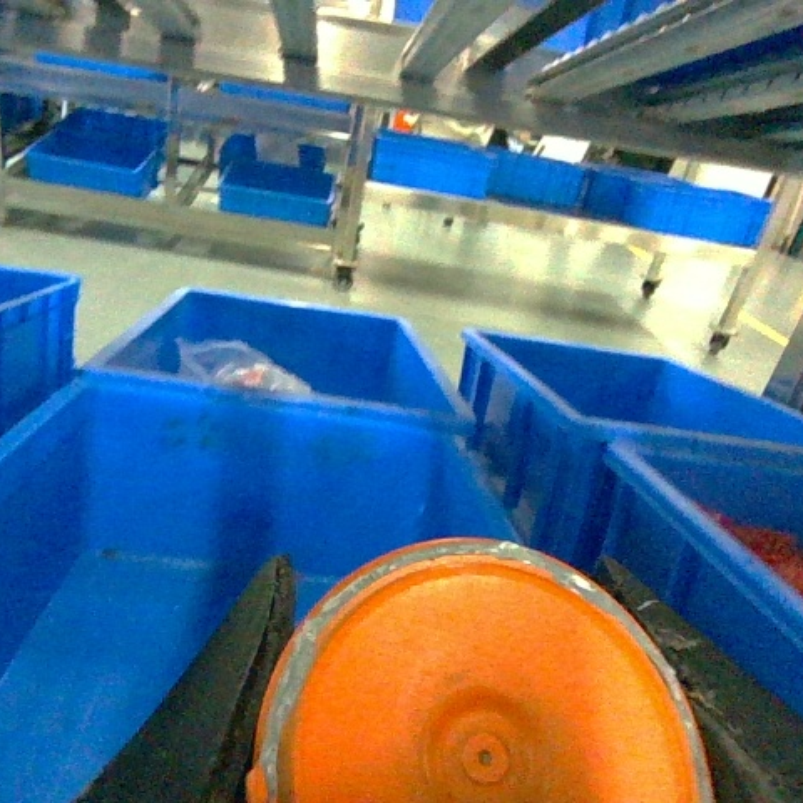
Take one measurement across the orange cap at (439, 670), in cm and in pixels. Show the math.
Physical span ≈ 4.0 cm
Edges: (273, 670), (671, 670)
Span in pixels = 671 - 273 = 398 px
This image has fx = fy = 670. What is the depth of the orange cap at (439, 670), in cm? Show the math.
Depth = focal length × physical span / span in pixels = 670 × 4.0 / 398 = 6.7 cm
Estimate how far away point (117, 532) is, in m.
0.59
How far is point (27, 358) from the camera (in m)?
0.85
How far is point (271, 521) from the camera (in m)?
0.59
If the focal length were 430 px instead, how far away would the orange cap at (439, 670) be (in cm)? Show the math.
Depth = focal length × physical span / span in pixels = 430 × 4.0 / 398 = 4.3 cm
